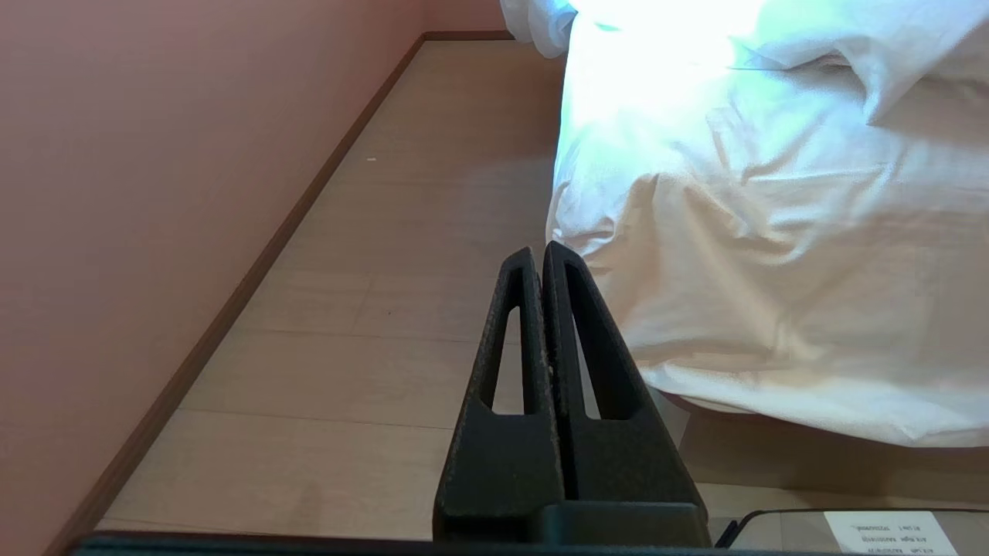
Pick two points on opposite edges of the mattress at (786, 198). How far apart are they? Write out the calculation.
Actual size ≈ 33.0 cm
Opposite edges: (748, 411), (810, 66)
Size in pixels = √((810 − 748)² + (411 − 66)²) = 351 px
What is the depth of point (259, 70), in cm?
112.6
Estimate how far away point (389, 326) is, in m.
1.026
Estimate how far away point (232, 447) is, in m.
0.830
